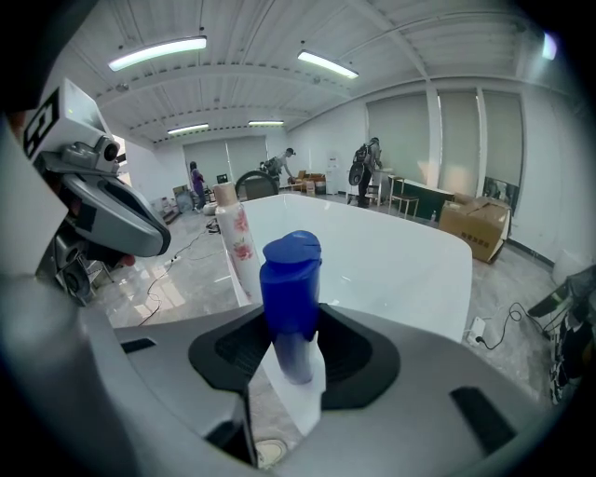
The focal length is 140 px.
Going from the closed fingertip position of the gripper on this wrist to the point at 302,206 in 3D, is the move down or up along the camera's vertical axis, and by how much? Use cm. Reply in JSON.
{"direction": "up", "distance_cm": 32.2}

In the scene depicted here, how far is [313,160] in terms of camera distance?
190.46 inches

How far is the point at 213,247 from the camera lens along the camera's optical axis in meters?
1.81

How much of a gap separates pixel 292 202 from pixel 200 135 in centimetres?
584.2

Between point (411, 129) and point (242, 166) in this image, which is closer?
point (411, 129)

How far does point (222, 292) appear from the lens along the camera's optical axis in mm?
1104

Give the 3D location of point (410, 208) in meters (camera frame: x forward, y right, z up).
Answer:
(2.118, 2.020, 0.507)

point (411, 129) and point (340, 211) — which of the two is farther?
point (411, 129)

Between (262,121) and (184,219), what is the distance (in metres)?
3.82

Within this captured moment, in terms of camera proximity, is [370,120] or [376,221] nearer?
[376,221]

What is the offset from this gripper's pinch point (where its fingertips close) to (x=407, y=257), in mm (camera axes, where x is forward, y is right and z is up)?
(445, 512, -45)

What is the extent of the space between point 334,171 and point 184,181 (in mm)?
5596

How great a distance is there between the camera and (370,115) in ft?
8.83

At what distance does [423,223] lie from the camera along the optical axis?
1.89 metres

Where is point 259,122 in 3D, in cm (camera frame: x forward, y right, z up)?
(371.1, -123.5, 365.2)

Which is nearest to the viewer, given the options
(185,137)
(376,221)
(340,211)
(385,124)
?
(376,221)

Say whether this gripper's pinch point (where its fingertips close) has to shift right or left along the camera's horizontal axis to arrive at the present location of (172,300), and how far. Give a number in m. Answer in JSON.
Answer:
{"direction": "left", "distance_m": 1.164}

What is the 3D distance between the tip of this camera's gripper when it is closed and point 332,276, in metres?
0.94

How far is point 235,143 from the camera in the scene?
4.68m

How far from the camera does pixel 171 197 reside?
171.54 inches

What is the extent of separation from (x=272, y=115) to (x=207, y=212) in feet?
11.92

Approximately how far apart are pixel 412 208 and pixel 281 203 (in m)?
2.30

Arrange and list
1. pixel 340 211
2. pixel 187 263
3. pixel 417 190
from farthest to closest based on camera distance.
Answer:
pixel 417 190 > pixel 187 263 > pixel 340 211

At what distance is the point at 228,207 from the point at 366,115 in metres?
4.39

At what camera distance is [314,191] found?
439.7 centimetres

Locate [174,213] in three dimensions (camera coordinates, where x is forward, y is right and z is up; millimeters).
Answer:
(3631, -3941, 721)

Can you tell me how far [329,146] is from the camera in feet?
13.28
